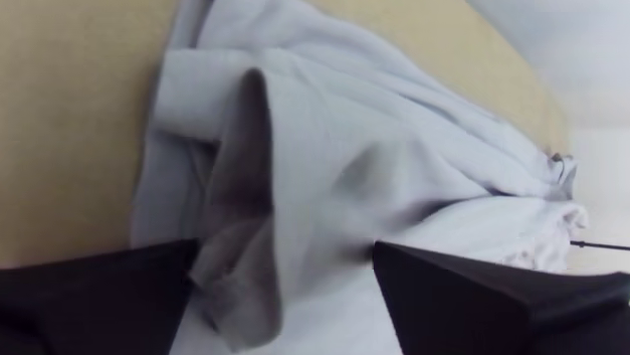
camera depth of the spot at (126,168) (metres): 0.101
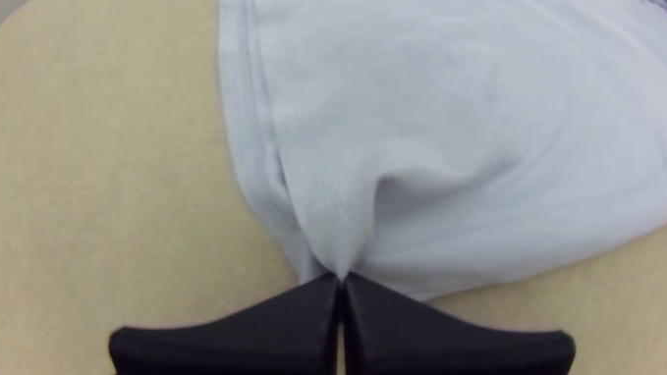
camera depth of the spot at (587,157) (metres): 0.163
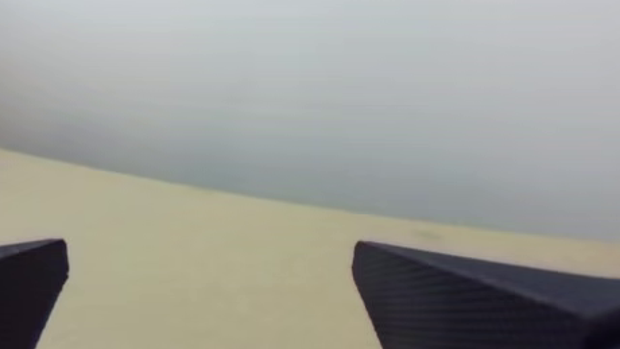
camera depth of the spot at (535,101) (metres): 0.601
